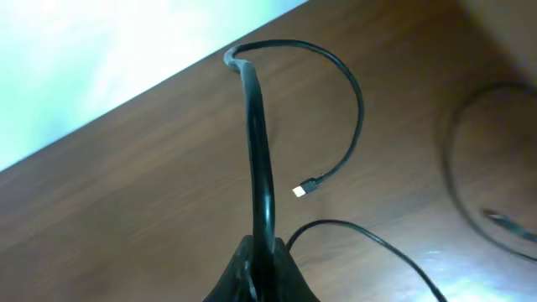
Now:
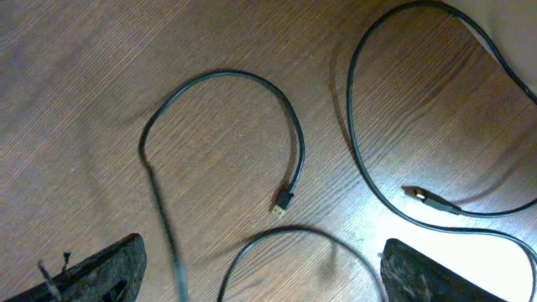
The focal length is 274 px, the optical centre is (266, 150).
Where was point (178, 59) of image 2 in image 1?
[338, 85]
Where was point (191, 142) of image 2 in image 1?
[333, 136]
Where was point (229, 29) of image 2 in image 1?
[375, 76]
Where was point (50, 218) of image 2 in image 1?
[233, 157]
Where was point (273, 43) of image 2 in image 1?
[402, 89]
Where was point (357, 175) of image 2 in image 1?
[445, 190]
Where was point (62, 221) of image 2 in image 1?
[239, 161]
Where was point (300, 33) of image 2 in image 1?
[421, 88]
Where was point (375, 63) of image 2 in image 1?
[472, 117]
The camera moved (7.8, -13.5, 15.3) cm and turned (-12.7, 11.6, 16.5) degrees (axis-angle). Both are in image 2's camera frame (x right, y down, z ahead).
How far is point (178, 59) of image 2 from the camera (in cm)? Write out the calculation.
Match in image 1: (338, 85)
Lens distortion: small
With the camera's turn undone = (338, 85) rotated by (12.7, -11.6, -16.5) degrees = (254, 8)
Shift in x = 254 − 178 = 76 px
Pixels from centre = 254 − 266 = -12 px
Depth = (focal length × move right − pixels from centre × move ahead) ÷ shift = (274 × 7.8 − (-12) × 15.3) ÷ 76 = (2137.2 − (-183.6)) ÷ 76 = 2320.8 ÷ 76 = 30.5 cm
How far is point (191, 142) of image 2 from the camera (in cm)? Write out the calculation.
Match in image 1: (333, 136)
Lens distortion: small
With the camera's turn undone = (333, 136) rotated by (12.7, -11.6, -16.5) degrees = (263, 64)
Shift in y = 64 − 142 = -78 px
Pixels from centre = 64 − 150 = -86 px
Depth = (focal length × move down − pixels from centre × move ahead) ÷ shift = (274 × (-13.5) − (-86) × 15.3) ÷ (-78) = (-3699 − (-1315.8)) ÷ (-78) = -2383.2 ÷ (-78) = 30.6 cm
